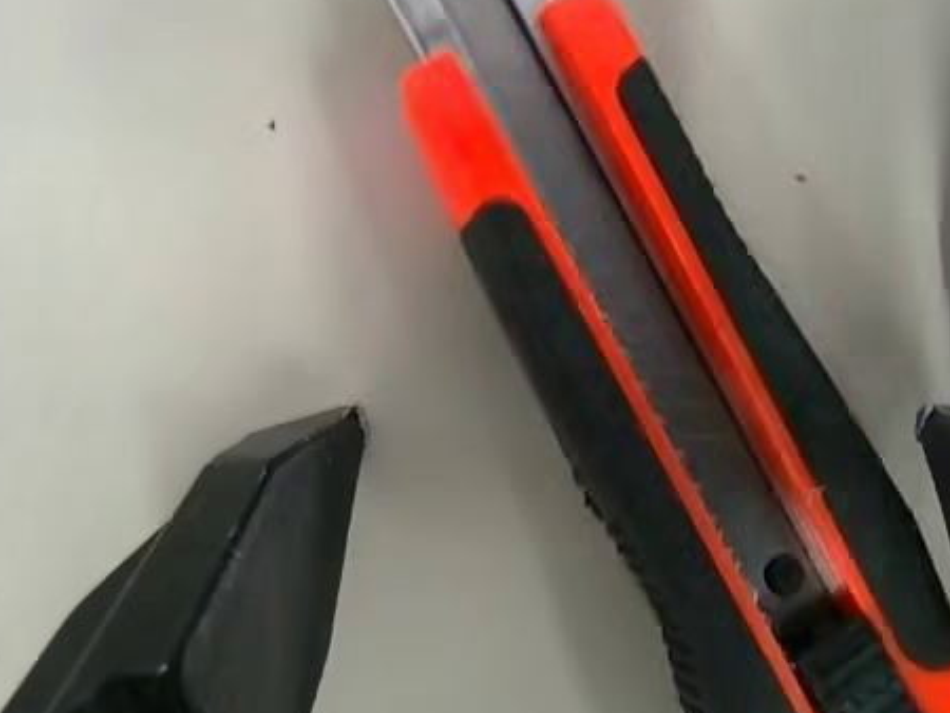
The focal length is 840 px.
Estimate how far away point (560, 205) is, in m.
0.099
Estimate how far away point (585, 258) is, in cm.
9.9
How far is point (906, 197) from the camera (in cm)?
11.4
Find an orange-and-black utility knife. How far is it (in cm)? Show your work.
Location: (754, 511)
Opposite edges: (556, 431), (792, 323)
Size in the image = sqrt((792 - 556)^2 + (431 - 323)^2) = 260 px
Real size: about 3.1 cm
Distance from the camera = focal length * real size / size in the image = 840 * 3.1 / 260 = 10.0 cm
